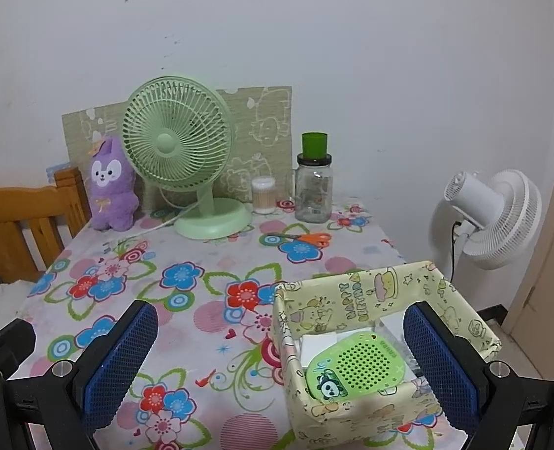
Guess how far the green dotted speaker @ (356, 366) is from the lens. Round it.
0.25 meters.

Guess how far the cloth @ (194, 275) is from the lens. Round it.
0.50 meters.

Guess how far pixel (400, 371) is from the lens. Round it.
0.24 meters.

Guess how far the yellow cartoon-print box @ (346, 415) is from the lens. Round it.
0.18 meters.

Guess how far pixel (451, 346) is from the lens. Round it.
0.08 meters.

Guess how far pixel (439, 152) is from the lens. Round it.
0.76 meters.

